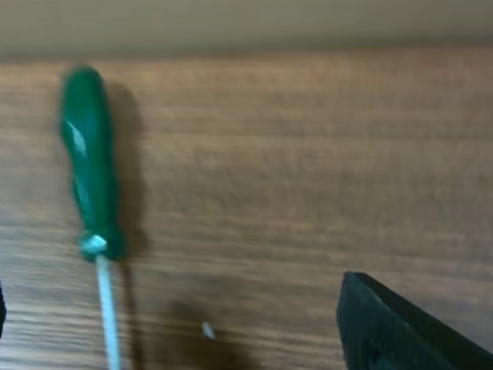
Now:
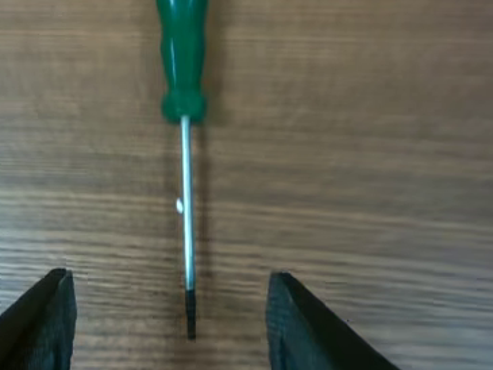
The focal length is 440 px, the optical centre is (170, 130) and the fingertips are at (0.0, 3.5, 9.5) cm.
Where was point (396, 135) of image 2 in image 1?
[445, 254]
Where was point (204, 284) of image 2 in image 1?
out of view
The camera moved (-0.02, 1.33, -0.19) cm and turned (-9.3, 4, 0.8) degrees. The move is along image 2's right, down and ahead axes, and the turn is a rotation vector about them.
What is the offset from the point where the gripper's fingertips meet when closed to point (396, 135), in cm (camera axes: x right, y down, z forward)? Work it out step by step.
Match in image 1: (445, 254)
Lens distortion: small
Without the rotation = (445, 254) rotated by (9.3, -4, -0.8) degrees = (398, 173)
Disparity in y = 173 - 135 = 38 px
Pixels from centre = 173 - 130 = 43 px
Depth = (focal length * move down - pixels from centre * move ahead) / disparity = (440 * 1.33 - 43 * (-0.19)) / 38 = (585.2 - (-8.17)) / 38 = 593.37 / 38 = 15.6 cm
Right of the camera = (x - centre x) * depth / focal length = (396 - 170) * 15.6 / 440 = 8.0 cm
Down from the camera = (y - centre y) * depth / focal length = (135 - 130) * 15.6 / 440 = 0.2 cm
Offset = (right, down, depth) - fingertips = (8.0, 0.2, 15.6) - (0.0, 3.5, 9.5) = (8.0, -3.3, 6.1) cm
Is that point where the fingertips would close? no
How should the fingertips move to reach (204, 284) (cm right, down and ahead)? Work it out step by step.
Match in image 1: out of view, so can't triangulate
Depth by eye: about 13.1 cm
Right of the camera = (x - centre x) * depth / focal length = (204 - 170) * 13.1 / 440 = 1.0 cm
Down from the camera = (y - centre y) * depth / focal length = (284 - 130) * 13.1 / 440 = 4.6 cm
Offset = (right, down, depth) - fingertips = (1.0, 4.6, 13.1) - (0.0, 3.5, 9.5) = (1.0, 1.1, 3.6) cm
Is that point where the fingertips would close? no
